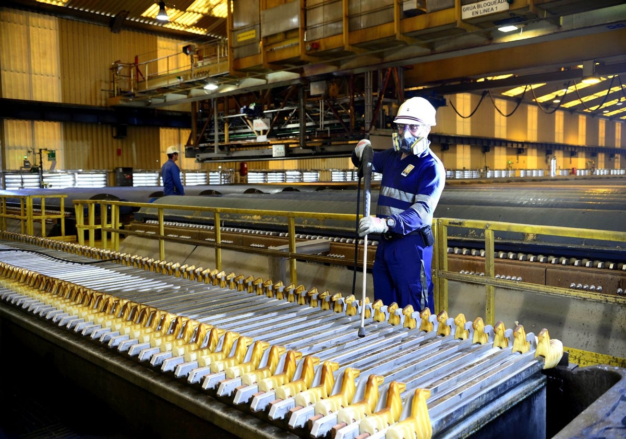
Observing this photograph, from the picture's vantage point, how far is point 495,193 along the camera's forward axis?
7.86m

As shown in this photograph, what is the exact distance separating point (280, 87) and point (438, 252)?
8228mm

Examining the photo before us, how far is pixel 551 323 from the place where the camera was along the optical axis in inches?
163

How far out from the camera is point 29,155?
2012 centimetres

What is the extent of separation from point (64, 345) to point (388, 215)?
217 centimetres

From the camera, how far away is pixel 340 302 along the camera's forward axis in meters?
2.51

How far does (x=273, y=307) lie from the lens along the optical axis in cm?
257

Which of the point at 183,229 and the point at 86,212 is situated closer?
the point at 183,229

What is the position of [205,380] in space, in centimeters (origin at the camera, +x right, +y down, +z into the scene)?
(-36, 53, 173)

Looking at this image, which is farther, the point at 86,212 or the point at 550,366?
the point at 86,212

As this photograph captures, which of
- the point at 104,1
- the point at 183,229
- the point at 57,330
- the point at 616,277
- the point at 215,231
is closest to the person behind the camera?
the point at 57,330

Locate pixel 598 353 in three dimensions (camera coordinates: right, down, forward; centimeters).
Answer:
(208, 97, 380)

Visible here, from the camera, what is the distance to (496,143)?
26.7 meters

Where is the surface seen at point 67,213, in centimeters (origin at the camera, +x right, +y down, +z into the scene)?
(-583, -14, 1241)

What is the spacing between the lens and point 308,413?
1.46 meters

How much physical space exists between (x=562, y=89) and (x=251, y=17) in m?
18.3

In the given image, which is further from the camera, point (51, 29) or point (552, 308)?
point (51, 29)

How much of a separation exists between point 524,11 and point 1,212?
12494mm

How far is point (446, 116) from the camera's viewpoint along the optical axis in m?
23.5

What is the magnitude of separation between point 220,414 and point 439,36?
6.67 m

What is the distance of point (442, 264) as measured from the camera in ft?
13.1

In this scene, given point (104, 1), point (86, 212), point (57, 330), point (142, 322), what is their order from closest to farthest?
point (142, 322), point (57, 330), point (86, 212), point (104, 1)

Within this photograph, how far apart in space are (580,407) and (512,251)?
3.03 meters
